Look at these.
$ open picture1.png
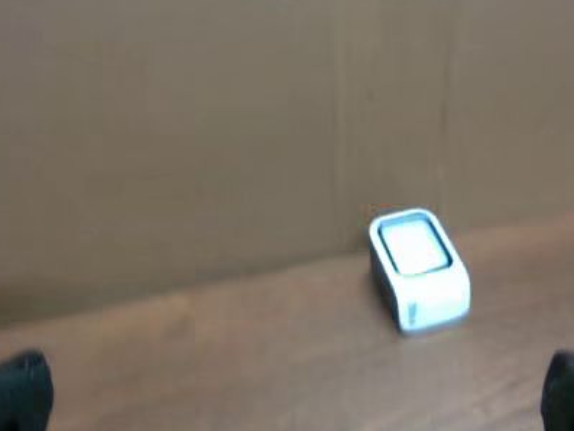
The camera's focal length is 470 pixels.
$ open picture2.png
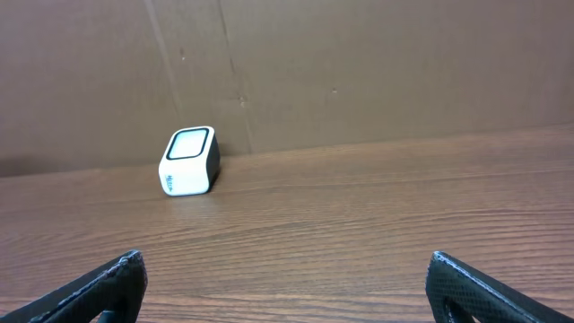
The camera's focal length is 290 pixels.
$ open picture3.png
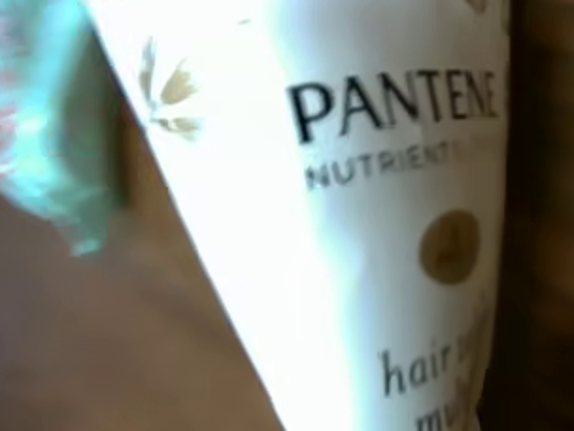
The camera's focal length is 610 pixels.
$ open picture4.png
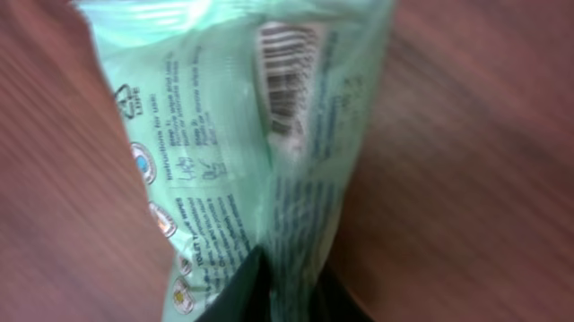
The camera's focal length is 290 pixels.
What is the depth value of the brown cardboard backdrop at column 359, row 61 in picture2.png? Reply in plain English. Approximately 22 inches.
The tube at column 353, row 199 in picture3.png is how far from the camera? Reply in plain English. That's 3 inches.
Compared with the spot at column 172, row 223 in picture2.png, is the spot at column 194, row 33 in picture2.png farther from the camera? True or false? true
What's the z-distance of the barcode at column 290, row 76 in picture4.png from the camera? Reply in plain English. 4 inches or so.
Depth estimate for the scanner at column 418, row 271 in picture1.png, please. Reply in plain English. It's about 21 inches away.
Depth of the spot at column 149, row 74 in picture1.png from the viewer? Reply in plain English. I'd say 20 inches.
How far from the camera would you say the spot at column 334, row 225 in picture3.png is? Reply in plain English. Estimated at 3 inches.
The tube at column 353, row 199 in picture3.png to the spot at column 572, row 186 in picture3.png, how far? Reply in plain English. 2 inches or so.
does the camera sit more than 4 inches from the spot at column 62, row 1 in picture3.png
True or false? true
